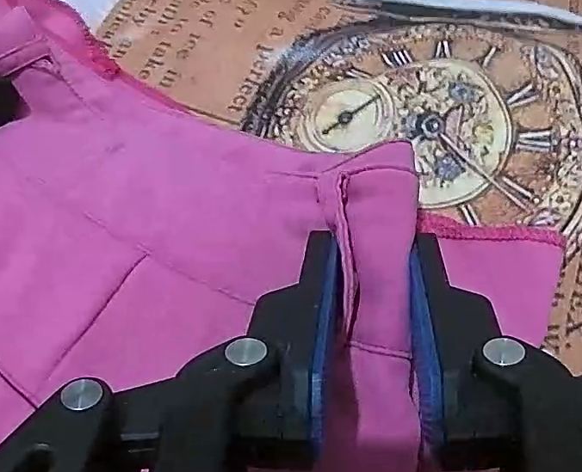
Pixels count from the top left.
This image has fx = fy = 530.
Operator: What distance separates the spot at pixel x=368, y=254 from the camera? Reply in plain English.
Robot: Looking through the camera, the spot at pixel x=368, y=254 is about 0.127 m away.
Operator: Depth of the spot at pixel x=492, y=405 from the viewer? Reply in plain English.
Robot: The spot at pixel x=492, y=405 sits 0.072 m from the camera.
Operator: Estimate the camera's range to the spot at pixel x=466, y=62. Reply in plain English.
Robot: The spot at pixel x=466, y=62 is at a depth of 0.186 m.
